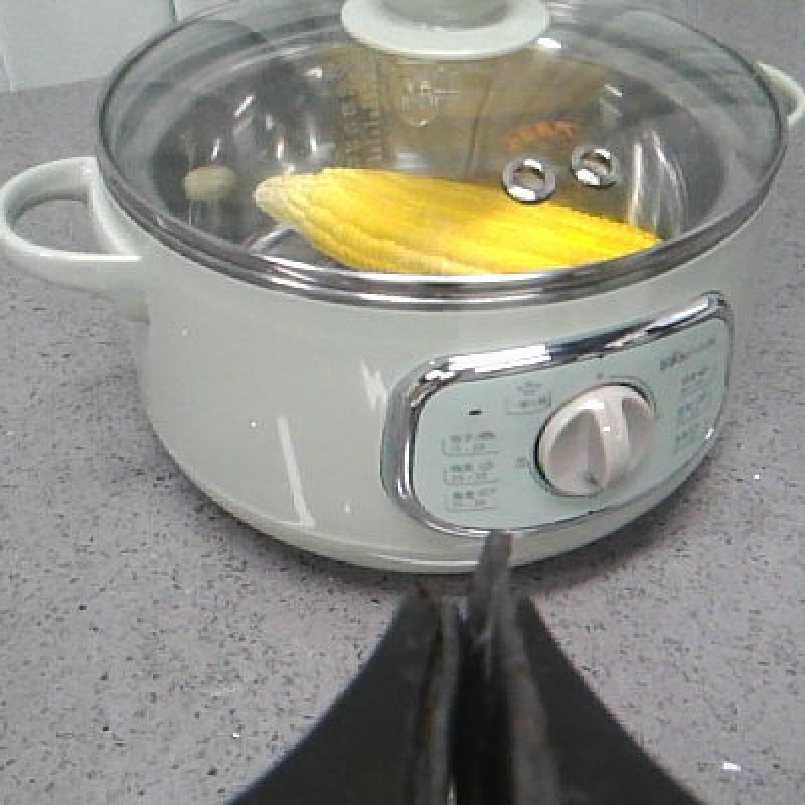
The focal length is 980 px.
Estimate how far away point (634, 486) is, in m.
0.33
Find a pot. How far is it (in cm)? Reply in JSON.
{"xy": [437, 343], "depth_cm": 27.9}
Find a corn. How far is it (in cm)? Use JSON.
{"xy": [457, 224], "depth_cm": 38.2}
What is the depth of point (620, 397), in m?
0.29
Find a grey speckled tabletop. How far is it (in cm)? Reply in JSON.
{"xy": [15, 667], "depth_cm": 33.7}
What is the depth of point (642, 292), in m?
0.29
